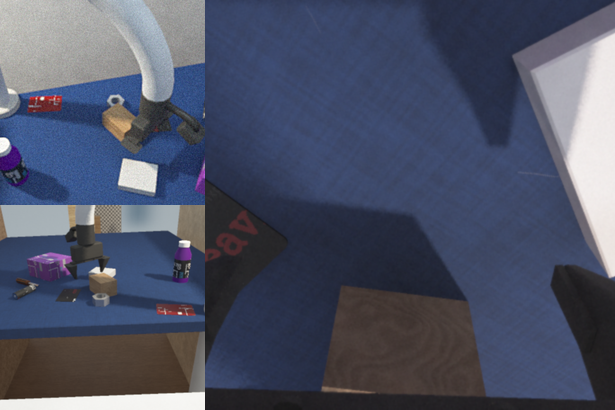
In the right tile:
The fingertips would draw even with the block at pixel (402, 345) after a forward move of 6 millimeters.
